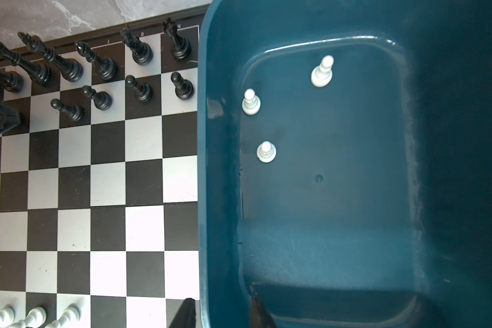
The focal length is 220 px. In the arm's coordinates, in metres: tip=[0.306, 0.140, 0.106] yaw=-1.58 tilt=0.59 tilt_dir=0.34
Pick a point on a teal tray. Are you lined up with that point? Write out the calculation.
Teal tray: at (470, 166)
Spot straight below the gripper: (243, 259)
Error right in the image ≈ 0.138 m
Error up in the image ≈ 0.063 m
Image right, in the arm's axes = (cos(yaw), sin(yaw)) = (cos(-1.58), sin(-1.58)) = (-0.009, -1.000)
Image up, in the arm's axes = (-sin(yaw), cos(yaw)) = (1.000, -0.009)
Move = error right × image right + error up × image up = 0.138 × (-0.009, -1.000) + 0.063 × (1.000, -0.009) = (0.062, -0.139) m
Target = tip + move = (0.306, 0.140) + (0.062, -0.139) = (0.368, 0.001) m
Distance to move = √(0.062² + (-0.139)²) = 0.152 m
Lined up (within 0.02 m)? 0.152 ≥ 0.02, so no
